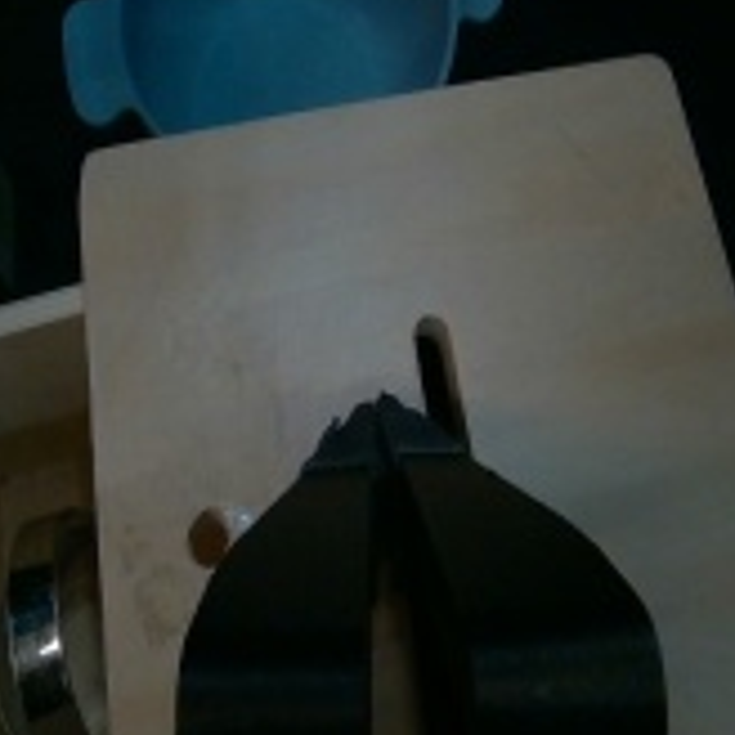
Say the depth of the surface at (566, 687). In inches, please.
2.8 inches
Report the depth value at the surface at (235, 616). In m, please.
0.077 metres
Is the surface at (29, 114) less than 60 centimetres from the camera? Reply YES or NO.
YES
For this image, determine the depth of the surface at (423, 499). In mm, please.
101 millimetres
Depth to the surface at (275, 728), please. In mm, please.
70 millimetres
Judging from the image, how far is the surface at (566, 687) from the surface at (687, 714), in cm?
8.1 centimetres
